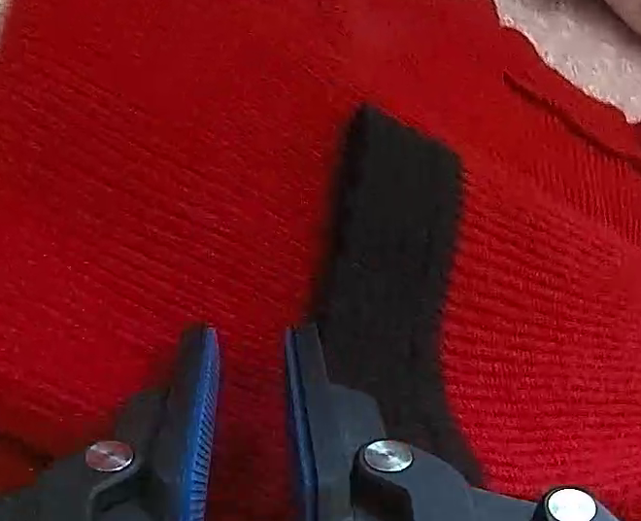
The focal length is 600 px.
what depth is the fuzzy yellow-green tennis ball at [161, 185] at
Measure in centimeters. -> I can't find the fuzzy yellow-green tennis ball in this picture.
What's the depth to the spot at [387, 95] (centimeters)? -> 17.8 cm
